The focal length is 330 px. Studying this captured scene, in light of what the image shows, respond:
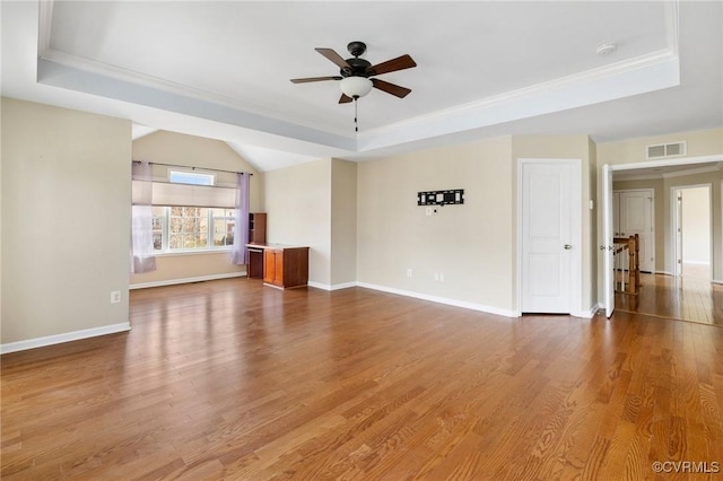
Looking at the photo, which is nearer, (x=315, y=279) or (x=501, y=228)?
(x=501, y=228)

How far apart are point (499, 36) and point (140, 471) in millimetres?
3685

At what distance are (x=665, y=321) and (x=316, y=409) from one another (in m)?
4.57

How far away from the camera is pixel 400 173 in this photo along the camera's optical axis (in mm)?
5828

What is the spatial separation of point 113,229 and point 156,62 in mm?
1924

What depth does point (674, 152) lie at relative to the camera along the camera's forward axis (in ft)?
13.5

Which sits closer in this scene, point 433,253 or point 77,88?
point 77,88

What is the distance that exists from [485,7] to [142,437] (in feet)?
11.5

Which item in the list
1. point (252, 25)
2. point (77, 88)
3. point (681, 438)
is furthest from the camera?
point (77, 88)

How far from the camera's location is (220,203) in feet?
24.3

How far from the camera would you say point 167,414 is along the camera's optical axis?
217 cm

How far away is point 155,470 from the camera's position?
65.8 inches

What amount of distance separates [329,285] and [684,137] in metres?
5.49

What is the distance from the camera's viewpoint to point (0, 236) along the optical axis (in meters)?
3.15

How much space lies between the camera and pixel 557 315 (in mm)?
4469

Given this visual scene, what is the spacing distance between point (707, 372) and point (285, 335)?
12.7 feet

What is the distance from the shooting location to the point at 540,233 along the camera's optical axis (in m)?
4.54

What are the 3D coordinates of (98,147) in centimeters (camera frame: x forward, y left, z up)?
(364, 291, 103)

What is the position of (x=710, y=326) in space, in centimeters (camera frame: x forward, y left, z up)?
(391, -414, -103)

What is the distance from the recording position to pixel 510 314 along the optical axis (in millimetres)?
4457

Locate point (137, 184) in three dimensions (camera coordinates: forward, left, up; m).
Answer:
(6.10, 4.15, 1.04)

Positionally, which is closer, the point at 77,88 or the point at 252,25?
the point at 252,25

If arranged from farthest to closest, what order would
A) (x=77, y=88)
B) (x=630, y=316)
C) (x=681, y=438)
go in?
1. (x=630, y=316)
2. (x=77, y=88)
3. (x=681, y=438)
